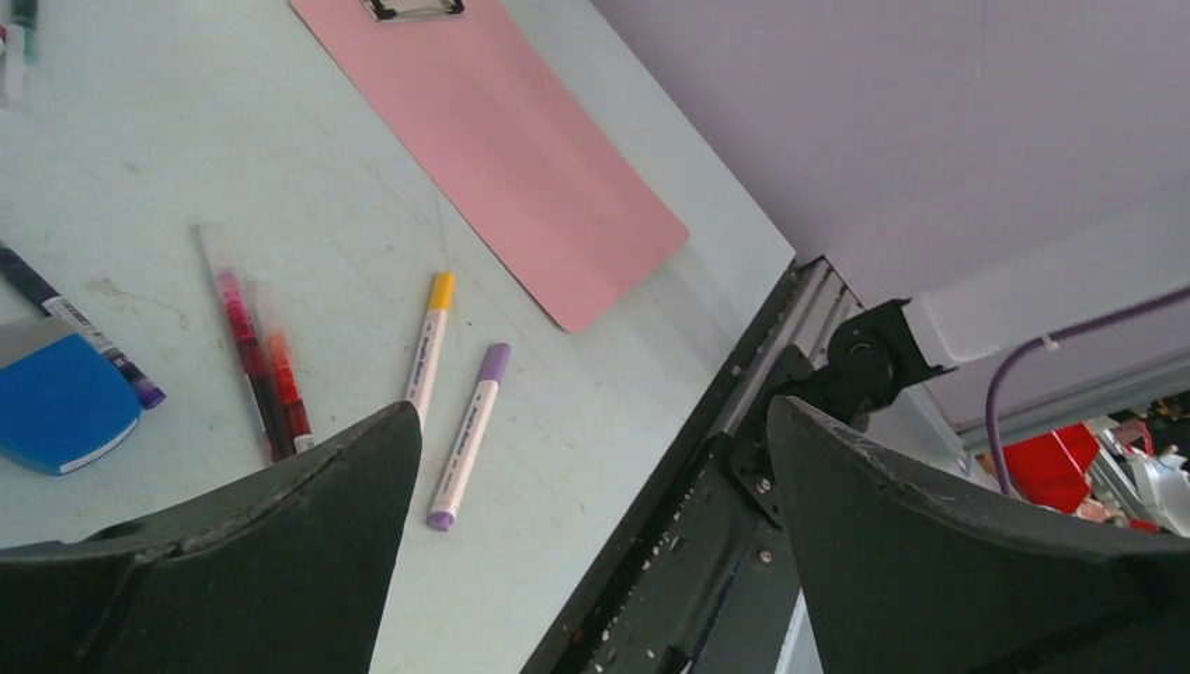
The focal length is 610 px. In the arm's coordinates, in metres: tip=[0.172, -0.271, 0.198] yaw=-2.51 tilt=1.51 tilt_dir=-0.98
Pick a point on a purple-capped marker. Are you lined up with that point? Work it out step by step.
Purple-capped marker: pixel (444, 511)
Going straight down, the gripper lands at: (349, 574)
Error right in the image ≈ 0.037 m
Error up in the image ≈ 0.034 m
Image right, in the arm's axes = (cos(yaw), sin(yaw)) = (cos(-2.51), sin(-2.51)) = (-0.807, -0.590)
Image up, in the arm's axes = (-sin(yaw), cos(yaw)) = (0.590, -0.807)
Move = error right × image right + error up × image up = 0.037 × (-0.807, -0.590) + 0.034 × (0.590, -0.807) = (-0.010, -0.049) m
Target = tip + move = (0.172, -0.271) + (-0.010, -0.049) = (0.162, -0.320) m
Distance to move = √((-0.010)² + (-0.049)²) = 0.050 m
Lined up (within 0.02 m)? 0.050 ≥ 0.02, so no
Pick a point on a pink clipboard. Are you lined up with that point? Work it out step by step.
Pink clipboard: pixel (452, 76)
Going straight down, the gripper lands at: (349, 574)
Error right in the image ≈ -0.010 m (as if seen from straight overhead; perspective puts the point's pixel right of the landing spot)
Error up in the image ≈ 0.383 m
Image right, in the arm's axes = (cos(yaw), sin(yaw)) = (cos(-2.51), sin(-2.51)) = (-0.807, -0.590)
Image up, in the arm's axes = (-sin(yaw), cos(yaw)) = (0.590, -0.807)
Move = error right × image right + error up × image up = -0.010 × (-0.807, -0.590) + 0.383 × (0.590, -0.807) = (0.234, -0.303) m
Target = tip + move = (0.172, -0.271) + (0.234, -0.303) = (0.406, -0.574) m
Distance to move = √(0.234² + (-0.303)²) = 0.383 m
Lined up (within 0.02 m)? 0.383 ≥ 0.02, so no
